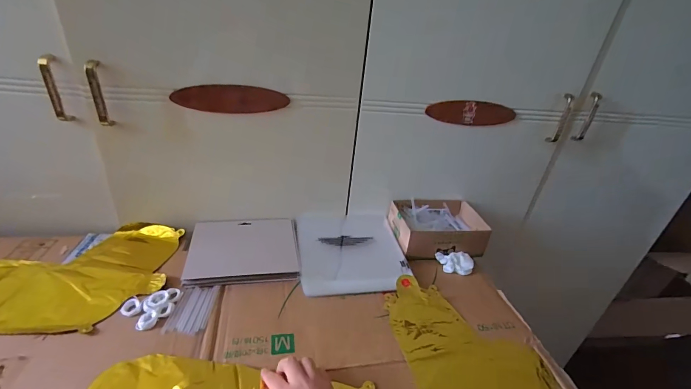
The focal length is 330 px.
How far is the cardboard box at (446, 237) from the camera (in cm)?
71.9
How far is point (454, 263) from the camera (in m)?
0.653
